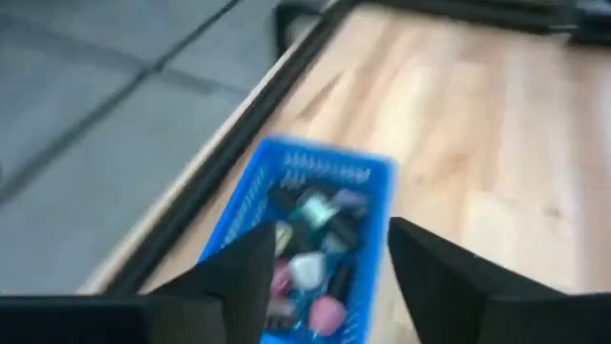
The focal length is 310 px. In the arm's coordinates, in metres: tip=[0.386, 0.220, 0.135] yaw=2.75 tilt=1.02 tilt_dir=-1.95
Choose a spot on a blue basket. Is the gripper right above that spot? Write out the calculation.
Blue basket: at (289, 161)
Where the gripper would land: (329, 319)
Offset right in the image ≈ -0.029 m
Offset up in the image ≈ 0.125 m
Image right, in the arm's axes = (cos(yaw), sin(yaw)) = (cos(2.75), sin(2.75)) = (-0.924, 0.382)
Image up, in the arm's axes = (-sin(yaw), cos(yaw)) = (-0.382, -0.924)
Move = offset right · image right + offset up · image up = -0.029 · (-0.924, 0.382) + 0.125 · (-0.382, -0.924) = (-0.021, -0.127) m
Target = tip + move = (0.386, 0.220) + (-0.021, -0.127) = (0.365, 0.093) m
Length of the move = √((-0.021)² + (-0.127)²) = 0.129 m
Lined up (within 0.02 m)? 0.129 ≥ 0.02, so no
